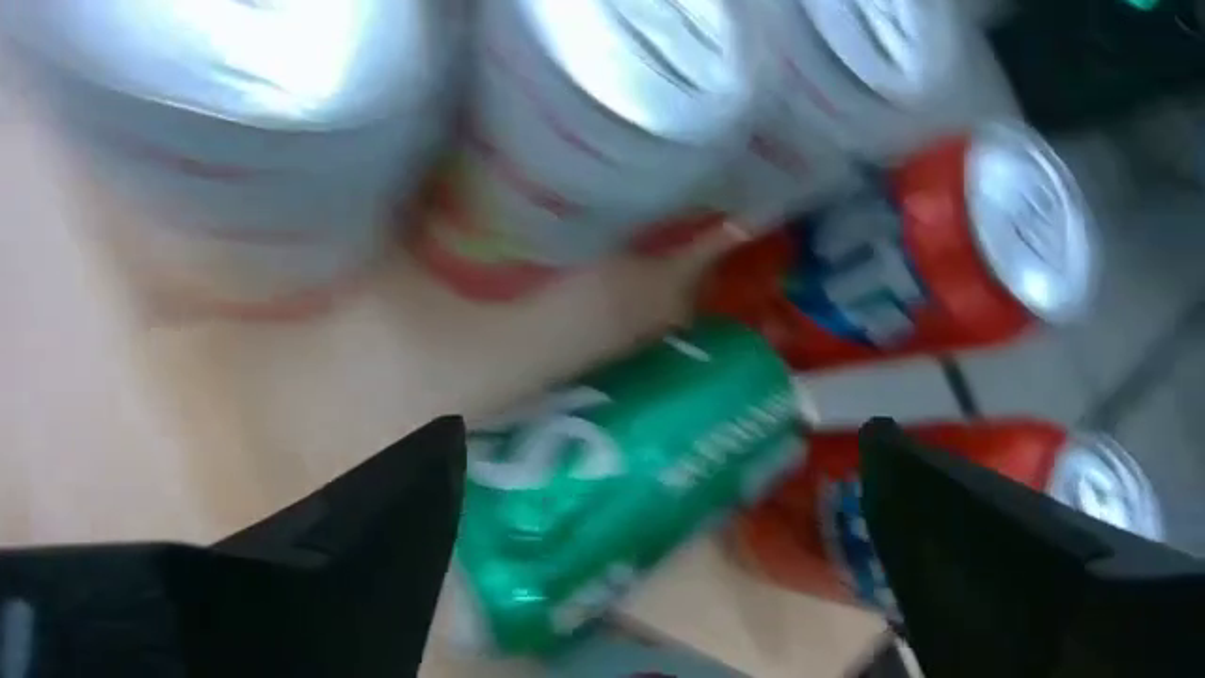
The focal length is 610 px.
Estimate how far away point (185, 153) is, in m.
0.085
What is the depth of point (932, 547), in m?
0.082
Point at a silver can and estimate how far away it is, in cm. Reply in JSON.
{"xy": [253, 110], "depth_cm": 8.4}
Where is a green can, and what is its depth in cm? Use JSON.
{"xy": [612, 468], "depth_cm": 16.1}
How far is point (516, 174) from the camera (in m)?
0.126
